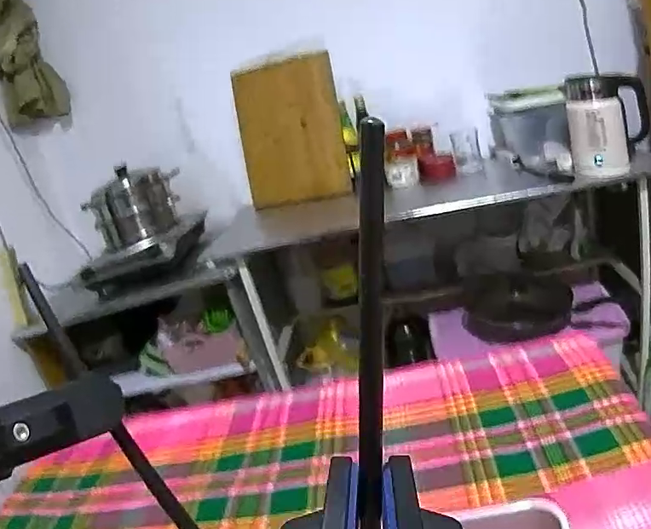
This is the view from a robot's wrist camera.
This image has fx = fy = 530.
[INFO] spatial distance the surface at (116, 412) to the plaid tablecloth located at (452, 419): 42 centimeters
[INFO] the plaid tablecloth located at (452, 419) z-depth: 50 centimeters
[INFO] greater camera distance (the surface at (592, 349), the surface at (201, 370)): the surface at (201, 370)
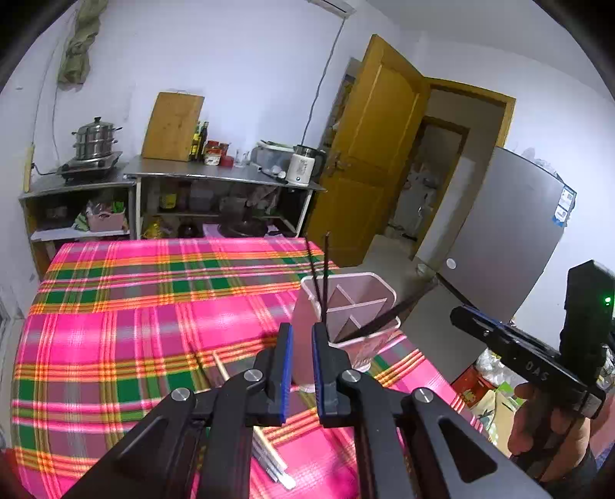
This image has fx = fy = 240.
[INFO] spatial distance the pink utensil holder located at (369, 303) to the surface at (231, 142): 151 centimeters
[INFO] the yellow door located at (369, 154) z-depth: 158 centimeters
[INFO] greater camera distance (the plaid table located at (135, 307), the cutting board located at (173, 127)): the cutting board
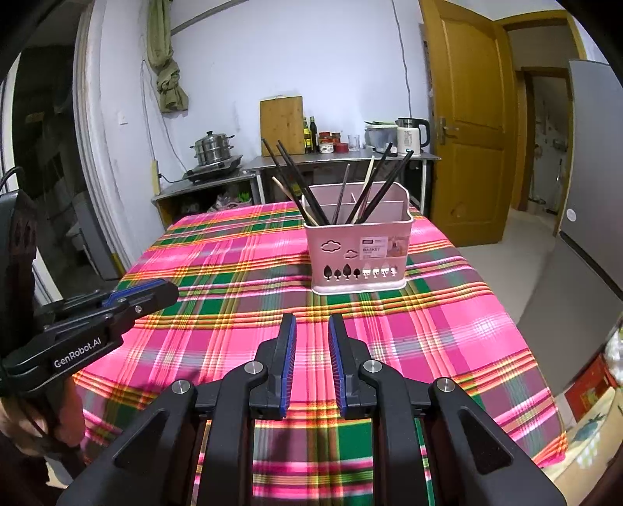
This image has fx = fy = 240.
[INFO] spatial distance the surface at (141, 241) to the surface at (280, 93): 140 centimeters
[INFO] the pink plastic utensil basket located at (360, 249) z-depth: 32 centimeters
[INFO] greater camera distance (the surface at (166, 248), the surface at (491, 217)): the surface at (491, 217)
